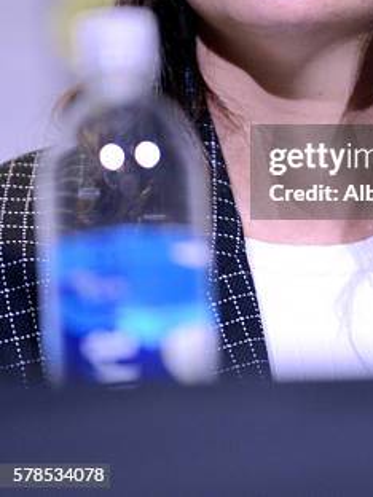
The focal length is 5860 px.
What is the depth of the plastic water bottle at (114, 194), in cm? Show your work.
Edge pixels: (114, 8), (131, 382)
Actual size ≈ 16.5 cm
Size in pixels = √((131 - 114)² + (382 - 8)²) = 374 px
Depth = focal length · actual size / size in pixels = 5860 · 16.5 / 374 = 258.5 cm
